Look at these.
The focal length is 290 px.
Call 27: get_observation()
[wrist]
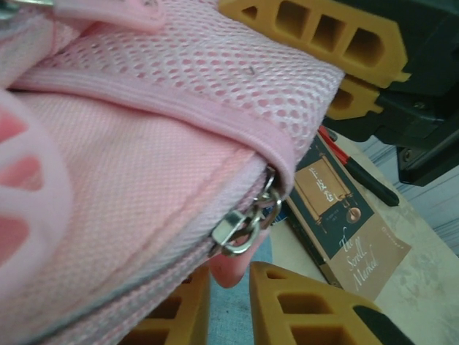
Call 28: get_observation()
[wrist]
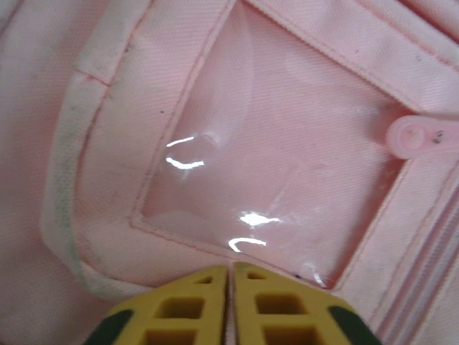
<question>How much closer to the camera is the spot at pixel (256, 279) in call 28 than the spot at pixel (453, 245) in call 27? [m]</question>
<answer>0.492 m</answer>
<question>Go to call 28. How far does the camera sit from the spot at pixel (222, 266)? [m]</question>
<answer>0.089 m</answer>
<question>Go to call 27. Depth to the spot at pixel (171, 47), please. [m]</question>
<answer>0.072 m</answer>
